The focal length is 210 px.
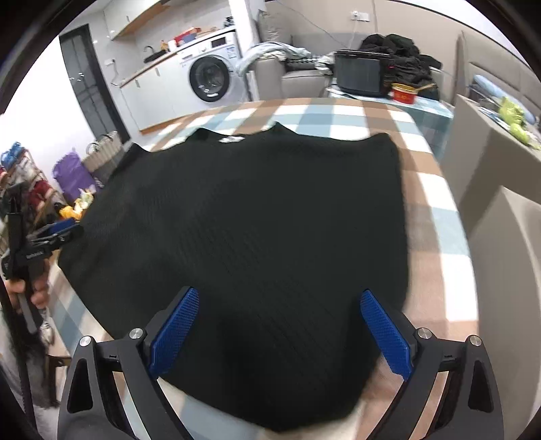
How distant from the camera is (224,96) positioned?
151.1cm

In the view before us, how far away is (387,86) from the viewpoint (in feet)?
2.037

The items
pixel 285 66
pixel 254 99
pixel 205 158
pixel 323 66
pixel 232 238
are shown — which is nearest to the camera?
pixel 232 238

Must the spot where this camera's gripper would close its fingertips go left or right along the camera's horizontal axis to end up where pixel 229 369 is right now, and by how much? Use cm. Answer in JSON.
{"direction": "left", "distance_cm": 3.3}

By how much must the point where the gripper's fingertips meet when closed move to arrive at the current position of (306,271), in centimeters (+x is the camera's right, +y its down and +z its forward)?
(1.8, -1.0, 1.4)

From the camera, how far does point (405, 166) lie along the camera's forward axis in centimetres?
22.5

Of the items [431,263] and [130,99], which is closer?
[431,263]

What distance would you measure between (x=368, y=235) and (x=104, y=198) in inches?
17.48

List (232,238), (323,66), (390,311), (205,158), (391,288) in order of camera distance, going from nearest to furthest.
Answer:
(390,311) < (391,288) < (232,238) < (205,158) < (323,66)

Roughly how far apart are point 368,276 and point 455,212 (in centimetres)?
14.8

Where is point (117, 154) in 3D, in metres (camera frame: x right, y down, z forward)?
(-1.164, -0.573, 1.079)

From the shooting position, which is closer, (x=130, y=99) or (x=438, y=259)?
(x=438, y=259)

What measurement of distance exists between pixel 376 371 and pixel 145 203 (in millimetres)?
315

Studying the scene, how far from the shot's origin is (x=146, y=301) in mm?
147

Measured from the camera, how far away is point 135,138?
210.1 centimetres

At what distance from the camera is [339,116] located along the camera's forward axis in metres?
0.352

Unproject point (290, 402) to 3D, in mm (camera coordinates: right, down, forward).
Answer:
(7, 100, 92)

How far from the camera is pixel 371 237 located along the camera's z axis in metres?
0.151

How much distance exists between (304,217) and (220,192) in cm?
9.7

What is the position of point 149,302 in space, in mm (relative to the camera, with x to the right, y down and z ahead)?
(-111, 59, 147)

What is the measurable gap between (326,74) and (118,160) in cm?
157.4

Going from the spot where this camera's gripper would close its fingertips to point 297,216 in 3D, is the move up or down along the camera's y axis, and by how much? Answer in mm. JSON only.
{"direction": "up", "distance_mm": 51}

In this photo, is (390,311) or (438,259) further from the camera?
(438,259)

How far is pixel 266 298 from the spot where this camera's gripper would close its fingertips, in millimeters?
12

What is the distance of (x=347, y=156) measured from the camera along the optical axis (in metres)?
0.224

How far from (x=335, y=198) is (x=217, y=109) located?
0.544 m

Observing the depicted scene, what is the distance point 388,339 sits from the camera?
0.241 feet
